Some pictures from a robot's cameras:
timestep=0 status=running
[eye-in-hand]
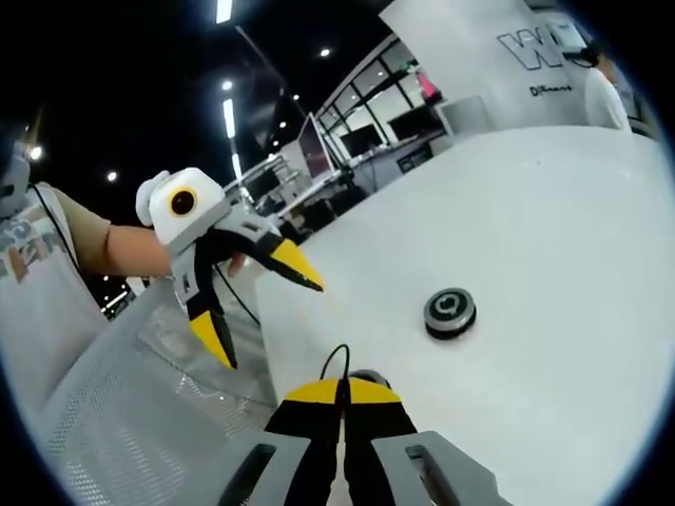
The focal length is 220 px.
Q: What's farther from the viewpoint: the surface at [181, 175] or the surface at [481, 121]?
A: the surface at [481, 121]
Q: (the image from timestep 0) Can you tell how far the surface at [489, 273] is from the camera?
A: 180 mm
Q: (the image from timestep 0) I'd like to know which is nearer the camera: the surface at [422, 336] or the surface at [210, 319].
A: the surface at [210, 319]
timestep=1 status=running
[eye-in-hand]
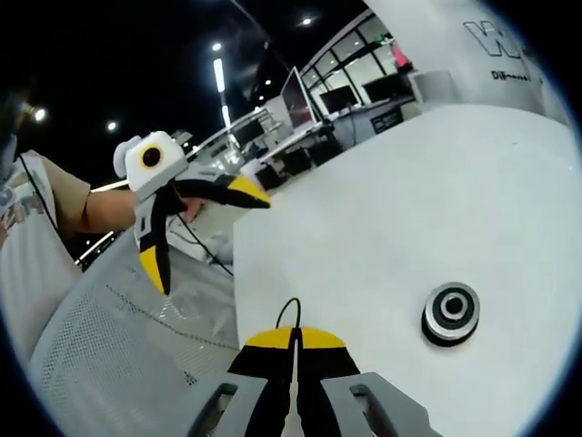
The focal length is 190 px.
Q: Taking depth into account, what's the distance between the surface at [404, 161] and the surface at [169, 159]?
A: 391 mm
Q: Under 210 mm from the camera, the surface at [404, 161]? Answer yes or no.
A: no
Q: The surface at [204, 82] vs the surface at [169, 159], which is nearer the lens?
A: the surface at [169, 159]
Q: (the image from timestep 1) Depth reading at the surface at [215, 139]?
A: 3827 mm
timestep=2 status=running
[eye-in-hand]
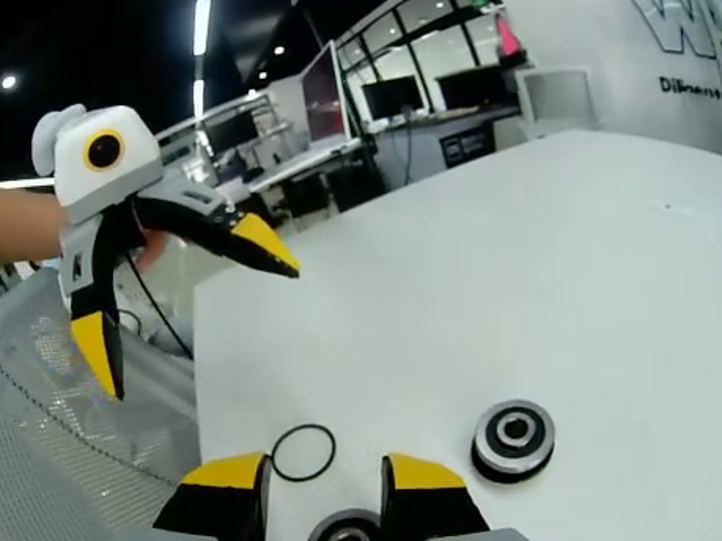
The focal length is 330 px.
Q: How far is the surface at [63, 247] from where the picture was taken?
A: 150 mm
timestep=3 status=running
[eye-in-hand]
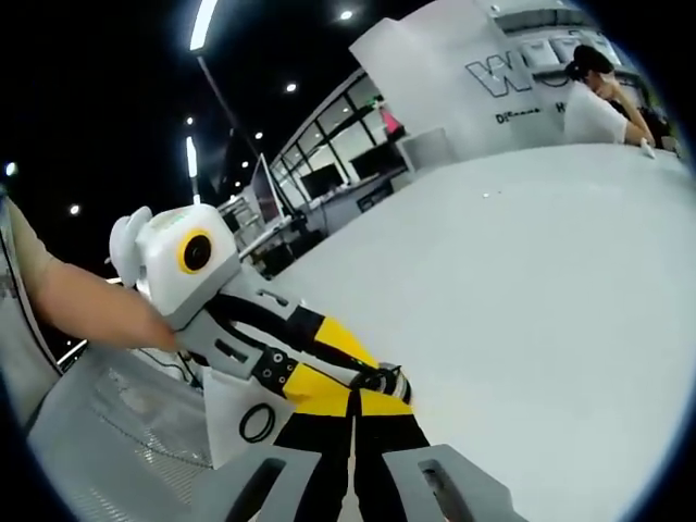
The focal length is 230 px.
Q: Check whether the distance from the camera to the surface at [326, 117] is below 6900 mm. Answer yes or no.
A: yes
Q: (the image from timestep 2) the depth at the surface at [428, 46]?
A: 3029 mm
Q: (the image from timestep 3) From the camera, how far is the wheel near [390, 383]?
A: 132 mm
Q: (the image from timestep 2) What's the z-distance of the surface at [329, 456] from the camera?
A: 174 mm
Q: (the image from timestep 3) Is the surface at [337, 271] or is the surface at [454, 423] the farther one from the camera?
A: the surface at [337, 271]
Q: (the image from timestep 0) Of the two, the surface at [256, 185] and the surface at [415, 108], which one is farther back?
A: the surface at [256, 185]
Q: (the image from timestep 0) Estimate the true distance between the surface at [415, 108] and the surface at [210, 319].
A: 3378 mm
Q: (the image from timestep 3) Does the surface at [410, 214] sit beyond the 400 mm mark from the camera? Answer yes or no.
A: yes
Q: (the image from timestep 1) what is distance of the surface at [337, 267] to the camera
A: 200 mm
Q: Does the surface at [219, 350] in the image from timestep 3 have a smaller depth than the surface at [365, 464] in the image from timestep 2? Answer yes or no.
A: yes
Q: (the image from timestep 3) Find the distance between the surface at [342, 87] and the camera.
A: 2489 mm
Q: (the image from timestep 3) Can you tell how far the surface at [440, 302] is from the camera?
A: 205 mm
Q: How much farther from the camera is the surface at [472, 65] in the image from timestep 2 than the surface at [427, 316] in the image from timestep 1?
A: 2673 mm
